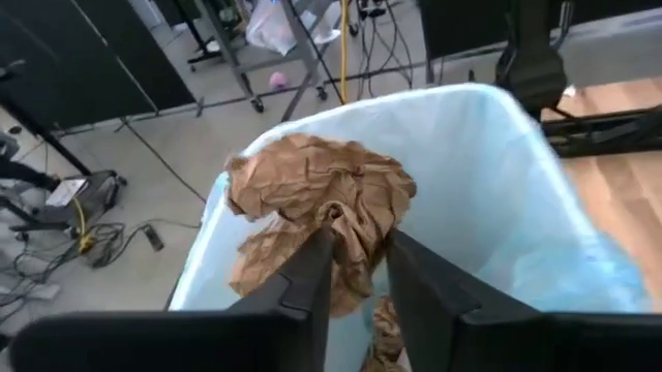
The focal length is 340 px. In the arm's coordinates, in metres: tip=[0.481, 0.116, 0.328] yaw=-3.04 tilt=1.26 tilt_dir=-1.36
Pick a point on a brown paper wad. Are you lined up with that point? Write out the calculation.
Brown paper wad: at (314, 202)
Going straight down, the gripper lands at: (364, 248)
Gap right in the picture ≈ -0.011 m
Gap up in the picture ≈ 0.007 m
Picture right, in the arm's axes = (cos(yaw), sin(yaw)) = (cos(-3.04), sin(-3.04)) = (-0.995, -0.101)
Picture up, in the arm's axes = (-sin(yaw), cos(yaw)) = (0.101, -0.995)
Move = gap right × picture right + gap up × picture up = -0.011 × (-0.995, -0.101) + 0.007 × (0.101, -0.995) = (0.012, -0.006) m
Target = tip + move = (0.481, 0.116) + (0.012, -0.006) = (0.493, 0.110) m
Length of the move = √(0.012² + (-0.006)²) = 0.013 m
Lined up (within 0.02 m)? 0.013 < 0.02, so yes
